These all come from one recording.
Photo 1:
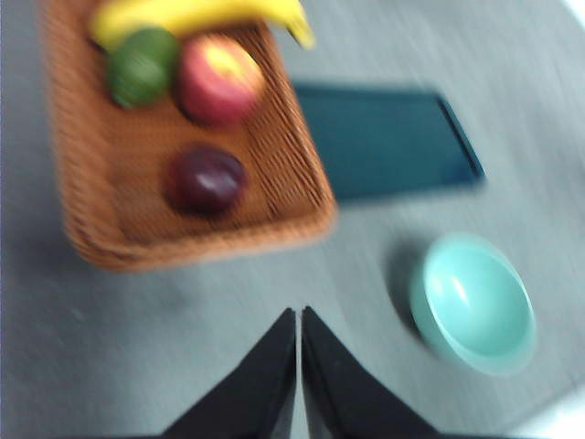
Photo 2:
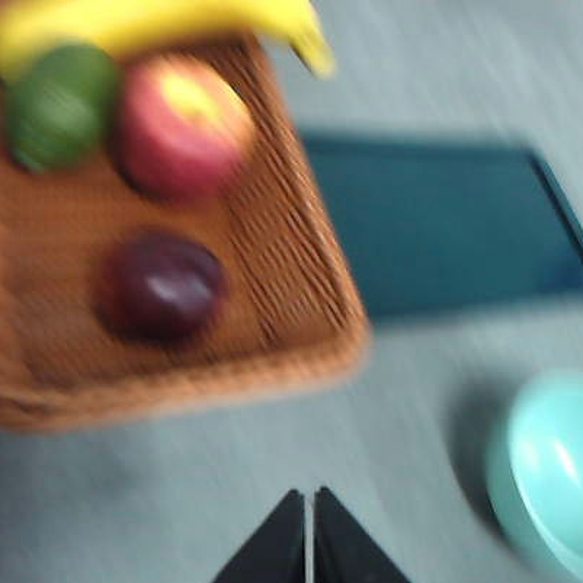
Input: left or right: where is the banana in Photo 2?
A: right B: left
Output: B
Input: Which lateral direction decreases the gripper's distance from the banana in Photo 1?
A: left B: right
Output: A
